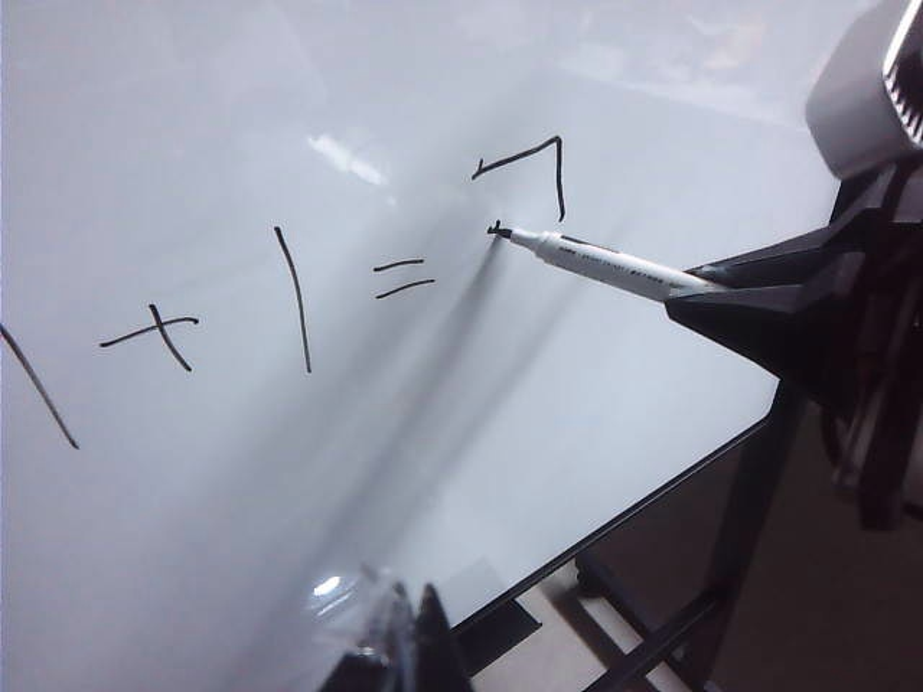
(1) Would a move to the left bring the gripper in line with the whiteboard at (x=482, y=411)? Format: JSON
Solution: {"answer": false}
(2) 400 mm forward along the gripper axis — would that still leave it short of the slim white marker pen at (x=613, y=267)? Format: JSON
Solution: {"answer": false}
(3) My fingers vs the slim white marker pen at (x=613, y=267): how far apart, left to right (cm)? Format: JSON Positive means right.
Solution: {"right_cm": 6.9}
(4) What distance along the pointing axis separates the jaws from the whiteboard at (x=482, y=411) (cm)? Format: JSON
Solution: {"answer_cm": 25.1}
